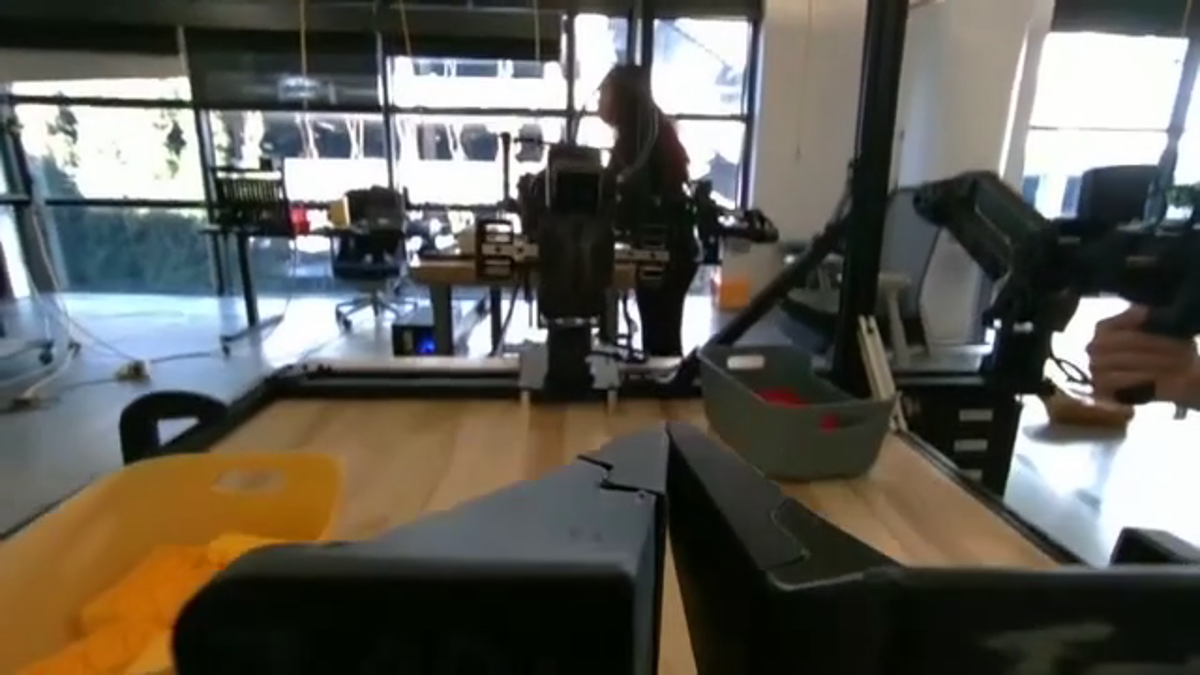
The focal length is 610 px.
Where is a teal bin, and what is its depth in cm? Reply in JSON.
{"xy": [807, 432], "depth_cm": 53.0}
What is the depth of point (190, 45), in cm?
412.7
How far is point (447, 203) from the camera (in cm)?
437.3
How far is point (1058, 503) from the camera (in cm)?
224.3
